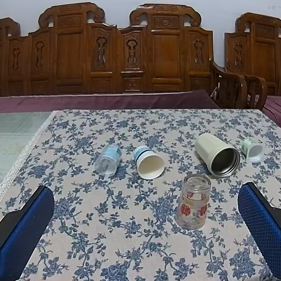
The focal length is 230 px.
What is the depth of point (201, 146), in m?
0.636
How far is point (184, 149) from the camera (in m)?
0.724
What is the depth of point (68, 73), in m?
1.623
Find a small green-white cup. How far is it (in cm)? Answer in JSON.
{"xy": [250, 149], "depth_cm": 64.1}
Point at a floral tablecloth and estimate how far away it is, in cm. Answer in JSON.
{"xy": [131, 233], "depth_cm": 42.5}
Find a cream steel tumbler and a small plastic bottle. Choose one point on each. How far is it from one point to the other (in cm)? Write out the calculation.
Cream steel tumbler: at (217, 154), depth ≈ 60.5 cm
Small plastic bottle: at (108, 160), depth ≈ 58.4 cm
Difference in the image plane ≈ 29.2 cm
Depth difference = 60.5 − 58.4 = 2.1 cm
Total distance = √(difference in the image plane² + depth difference²) = √(29.2² + 2.1²) = 29.3 cm
